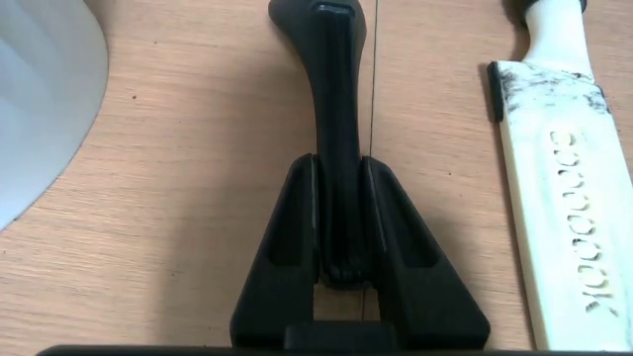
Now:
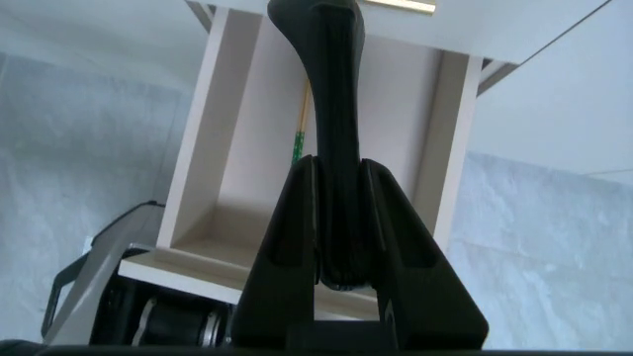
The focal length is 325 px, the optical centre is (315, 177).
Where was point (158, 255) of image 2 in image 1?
out of view
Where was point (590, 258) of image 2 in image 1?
out of view
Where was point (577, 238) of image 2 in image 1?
out of view
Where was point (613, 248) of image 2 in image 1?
out of view
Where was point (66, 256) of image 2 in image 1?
out of view
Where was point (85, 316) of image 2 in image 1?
out of view
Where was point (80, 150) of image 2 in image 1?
out of view
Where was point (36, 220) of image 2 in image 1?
out of view
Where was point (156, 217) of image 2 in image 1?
out of view
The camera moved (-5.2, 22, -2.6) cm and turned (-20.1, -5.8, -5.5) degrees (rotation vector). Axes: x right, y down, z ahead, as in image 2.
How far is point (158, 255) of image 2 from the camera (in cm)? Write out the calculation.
Match in image 1: out of view, so can't triangulate
Depth ≈ 40.1 cm
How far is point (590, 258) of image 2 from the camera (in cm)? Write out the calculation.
Match in image 1: out of view, so can't triangulate
Depth ≈ 82.9 cm
